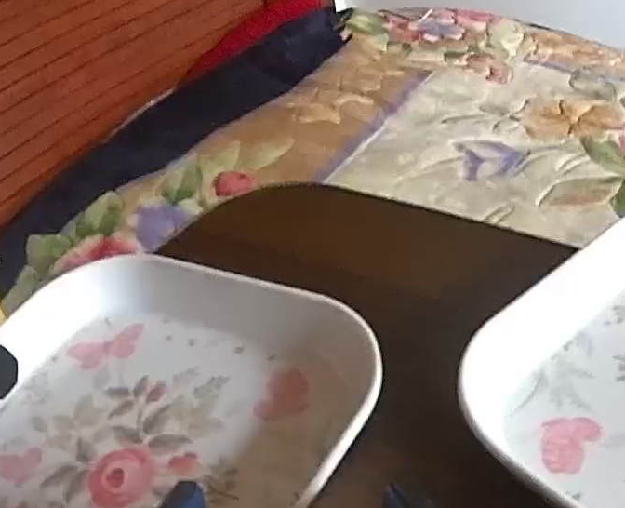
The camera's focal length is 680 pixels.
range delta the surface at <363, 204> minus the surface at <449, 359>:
3.5 in
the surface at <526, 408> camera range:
7.7 in
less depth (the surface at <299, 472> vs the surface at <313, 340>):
the surface at <299, 472>
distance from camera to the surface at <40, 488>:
7.7 in
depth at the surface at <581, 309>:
8.5 in
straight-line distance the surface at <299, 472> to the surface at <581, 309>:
4.1 in
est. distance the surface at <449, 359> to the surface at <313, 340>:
1.8 in
